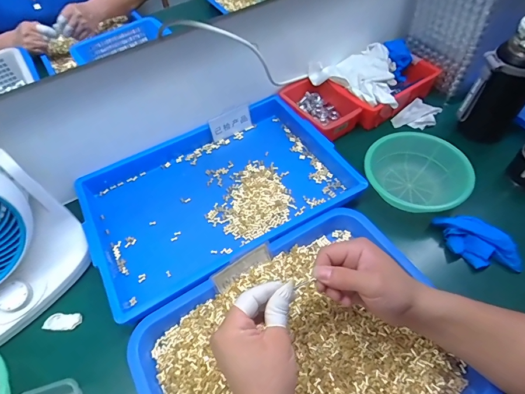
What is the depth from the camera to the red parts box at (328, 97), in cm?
66.6
